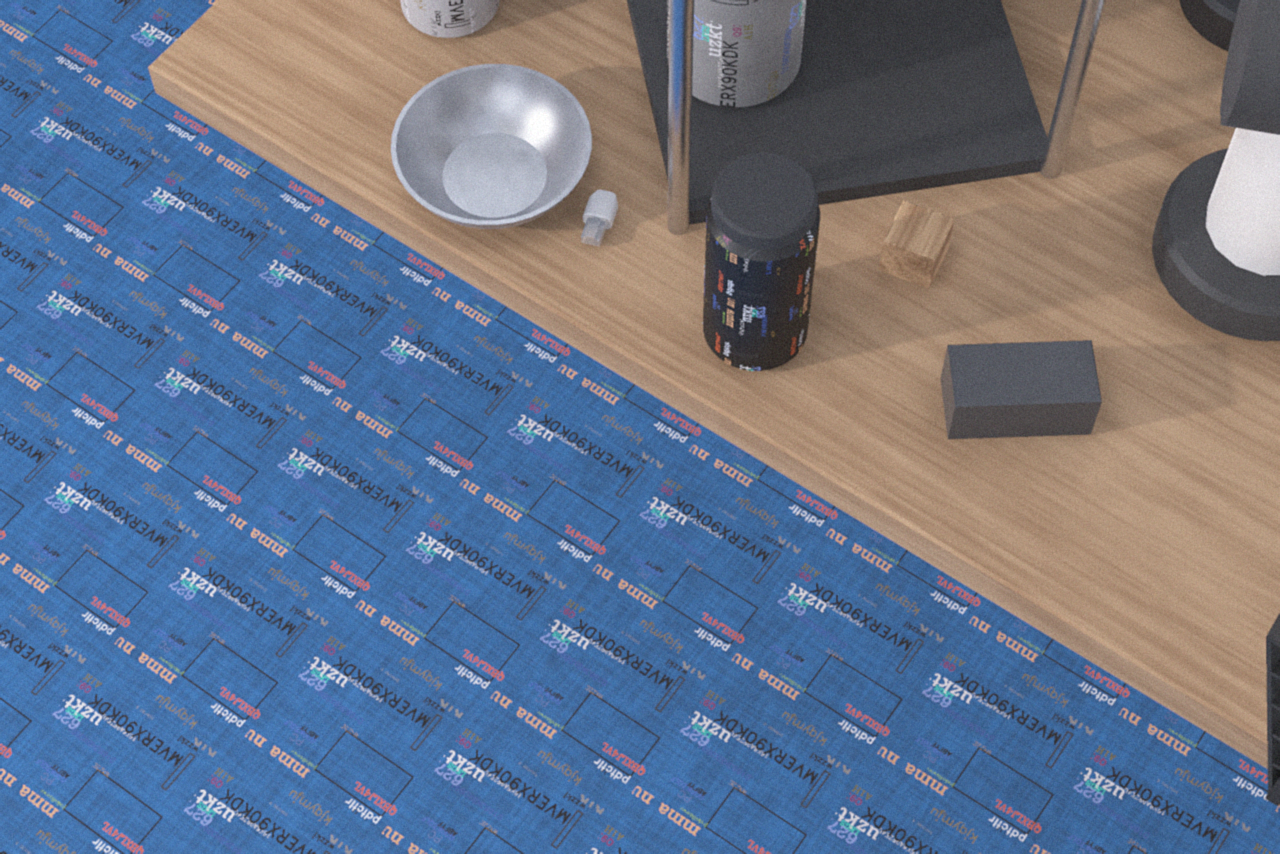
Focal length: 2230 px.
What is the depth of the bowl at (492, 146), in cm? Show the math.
True size ≈ 12.1 cm
Edge pixels: (391, 146), (590, 146)
Size in the image = 590 - 391 = 199 px
Depth = focal length · true size / size in the image = 2230 · 12.1 / 199 = 135.6 cm
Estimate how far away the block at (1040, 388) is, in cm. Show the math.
True size ≈ 8.8 cm
Edge pixels: (942, 392), (1099, 387)
Size in the image = √((1099 - 942)² + (392 - 387)²) = 157 px
Depth = focal length · true size / size in the image = 2230 · 8.8 / 157 = 125.0 cm
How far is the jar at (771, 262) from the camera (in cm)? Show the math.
True size ≈ 6.1 cm
Edge pixels: (705, 255), (814, 267)
Size in the image = √((814 - 705)² + (267 - 255)²) = 110 px
Depth = focal length · true size / size in the image = 2230 · 6.1 / 110 = 123.7 cm
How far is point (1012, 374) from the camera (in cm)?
126.7
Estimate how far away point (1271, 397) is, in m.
1.304
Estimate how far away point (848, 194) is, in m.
1.370
